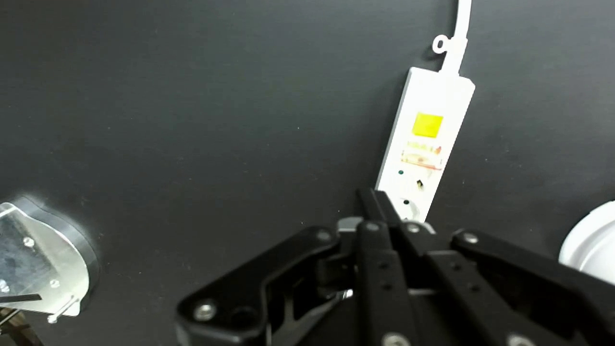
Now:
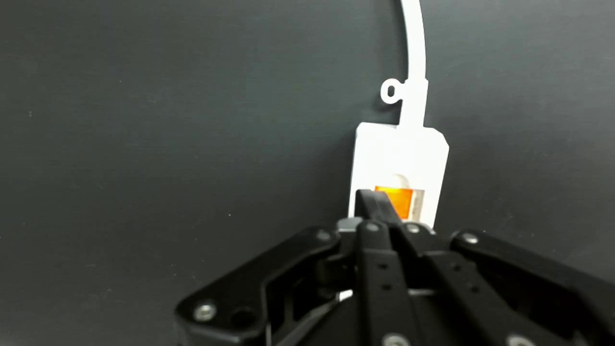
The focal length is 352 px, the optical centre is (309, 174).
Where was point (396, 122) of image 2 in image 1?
[438, 69]
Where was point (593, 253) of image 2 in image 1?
[560, 184]
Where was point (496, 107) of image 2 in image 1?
[512, 67]
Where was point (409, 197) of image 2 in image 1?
[440, 120]
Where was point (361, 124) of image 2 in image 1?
[412, 68]
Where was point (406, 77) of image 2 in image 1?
[453, 34]
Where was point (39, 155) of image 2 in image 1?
[158, 64]
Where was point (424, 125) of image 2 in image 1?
[459, 73]
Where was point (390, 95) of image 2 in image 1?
[439, 47]
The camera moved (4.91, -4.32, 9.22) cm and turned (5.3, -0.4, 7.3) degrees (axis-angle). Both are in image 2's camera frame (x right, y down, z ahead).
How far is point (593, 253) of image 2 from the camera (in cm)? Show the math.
In image 1: (560, 184)
Lens distortion: small
With the camera's turn undone = (560, 184) rotated by (-5.3, 0.4, -7.3) degrees = (566, 184)
Shift in y = 184 − 253 = -69 px
Pixels from centre = 184 − 174 = 10 px
Depth = (focal length × move down − pixels from centre × move ahead) ÷ shift = (352 × (-4.32) − 10 × 9.22) ÷ (-69) = (-1520.64 − 92.2) ÷ (-69) = -1612.84 ÷ (-69) = 23.4 cm
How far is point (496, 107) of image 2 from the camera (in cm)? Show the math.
In image 1: (512, 67)
Lens distortion: small
With the camera's turn undone = (512, 67) rotated by (-5.3, 0.4, -7.3) degrees = (497, 77)
Shift in y = 77 − 107 = -30 px
Pixels from centre = 77 − 174 = -97 px
Depth = (focal length × move down − pixels from centre × move ahead) ÷ shift = (352 × (-4.32) − (-97) × 9.22) ÷ (-30) = (-1520.64 − (-894.34)) ÷ (-30) = -626.3 ÷ (-30) = 20.9 cm
